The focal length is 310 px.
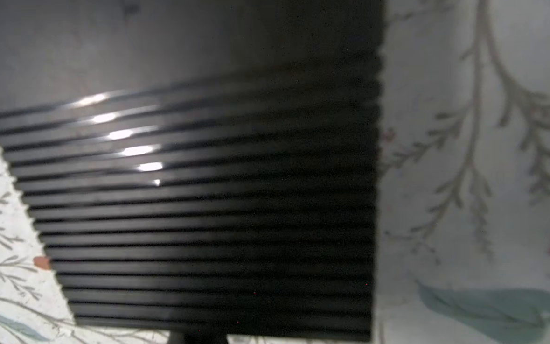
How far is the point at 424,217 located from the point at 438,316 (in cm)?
3.2

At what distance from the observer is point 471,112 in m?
0.074

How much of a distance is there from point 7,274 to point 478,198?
0.488 ft

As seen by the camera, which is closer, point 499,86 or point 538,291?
point 499,86

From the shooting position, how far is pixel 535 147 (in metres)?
0.078

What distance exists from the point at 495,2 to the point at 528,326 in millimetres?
79

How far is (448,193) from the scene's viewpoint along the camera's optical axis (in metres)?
0.083

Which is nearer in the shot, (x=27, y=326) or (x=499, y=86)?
(x=499, y=86)

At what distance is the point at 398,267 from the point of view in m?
0.094

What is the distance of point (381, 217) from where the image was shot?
0.087 meters

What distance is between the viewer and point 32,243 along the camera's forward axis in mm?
93

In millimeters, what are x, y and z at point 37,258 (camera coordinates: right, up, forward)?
(-84, -29, 96)

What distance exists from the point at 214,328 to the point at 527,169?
75mm

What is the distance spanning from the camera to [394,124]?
0.075m

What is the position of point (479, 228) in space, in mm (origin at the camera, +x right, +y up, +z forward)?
(46, -12, 87)

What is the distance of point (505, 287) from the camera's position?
96 mm

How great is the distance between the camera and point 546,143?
0.255 feet

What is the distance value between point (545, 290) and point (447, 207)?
33mm

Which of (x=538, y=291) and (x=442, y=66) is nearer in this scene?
(x=442, y=66)

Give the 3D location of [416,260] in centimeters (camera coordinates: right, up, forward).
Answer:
(3.4, -2.1, 9.2)

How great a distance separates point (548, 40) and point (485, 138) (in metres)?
0.018
